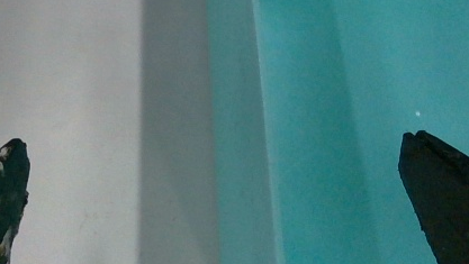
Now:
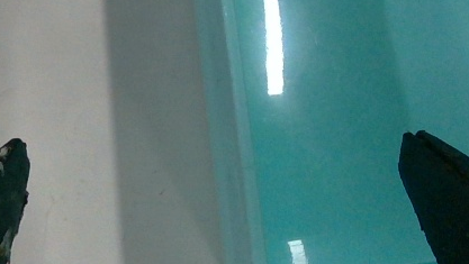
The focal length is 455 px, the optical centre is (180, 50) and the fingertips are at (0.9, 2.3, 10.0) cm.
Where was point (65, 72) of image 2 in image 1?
[106, 114]
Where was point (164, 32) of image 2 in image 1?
[186, 93]
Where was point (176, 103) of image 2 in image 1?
[191, 150]
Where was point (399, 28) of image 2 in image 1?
[360, 112]
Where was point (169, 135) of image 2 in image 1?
[183, 174]
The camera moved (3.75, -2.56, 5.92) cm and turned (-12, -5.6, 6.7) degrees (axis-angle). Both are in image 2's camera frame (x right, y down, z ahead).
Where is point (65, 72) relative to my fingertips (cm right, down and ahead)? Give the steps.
In image 1: (106, 114)
Lens distortion: small
With the camera's turn undone = (106, 114) rotated by (12, 5.6, -6.7) degrees = (154, 24)
Parallax in x = 154 − 65 = 89 px
Pixels from centre = 154 − 180 = -26 px
Depth = (focal length × move right − pixels from centre × move ahead) ÷ parallax = (455 × 3.75 − (-26) × 5.92) ÷ 89 = (1706.25 − (-153.92)) ÷ 89 = 1860.17 ÷ 89 = 20.9 cm
Right of the camera = (x − centre x) × depth ÷ focal length = (65 − 180) × 20.9 ÷ 455 = -5.3 cm
Down from the camera = (y − centre y) × depth ÷ focal length = (72 − 50) × 20.9 ÷ 455 = 1.0 cm
Offset = (right, down, depth) − fingertips = (-5.3, 1.0, 20.9) − (0.9, 2.3, 10.0) = (-6.2, -1.3, 10.9) cm
If I closed now, would that point be between the fingertips? no
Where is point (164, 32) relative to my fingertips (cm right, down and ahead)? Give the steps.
In image 1: (186, 93)
Lens distortion: small
With the camera's turn undone = (186, 93) rotated by (12, 5.6, -6.7) degrees = (230, -6)
Parallax in x = 230 − 164 = 66 px
Pixels from centre = 230 − 180 = 50 px
Depth = (focal length × move right − pixels from centre × move ahead) ÷ parallax = (455 × 3.75 − 50 × 5.92) ÷ 66 = (1706.25 − 296) ÷ 66 = 1410.25 ÷ 66 = 21.4 cm
Right of the camera = (x − centre x) × depth ÷ focal length = (164 − 180) × 21.4 ÷ 455 = -0.8 cm
Down from the camera = (y − centre y) × depth ÷ focal length = (32 − 50) × 21.4 ÷ 455 = -0.8 cm
Offset = (right, down, depth) − fingertips = (-0.8, -0.8, 21.4) − (0.9, 2.3, 10.0) = (-1.7, -3.1, 11.4) cm
If I closed now, would that point be between the fingertips? no
